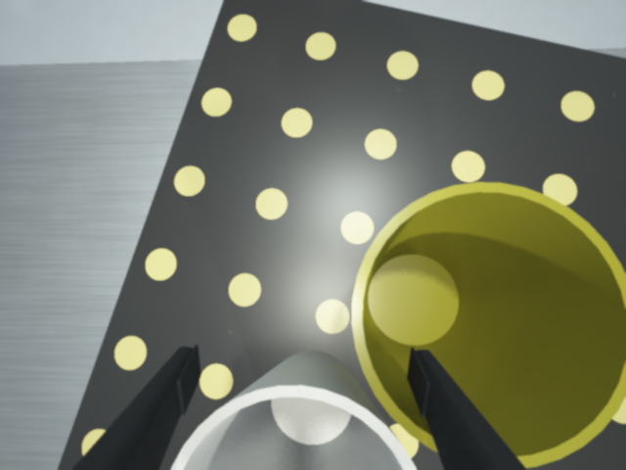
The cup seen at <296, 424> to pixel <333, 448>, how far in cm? Approx. 2 centimetres
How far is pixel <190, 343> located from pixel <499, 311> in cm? Approx. 16 centimetres
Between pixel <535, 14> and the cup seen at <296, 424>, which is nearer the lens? The cup seen at <296, 424>
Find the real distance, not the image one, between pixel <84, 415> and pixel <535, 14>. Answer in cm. Approx. 129 centimetres
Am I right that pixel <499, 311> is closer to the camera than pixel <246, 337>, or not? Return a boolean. True
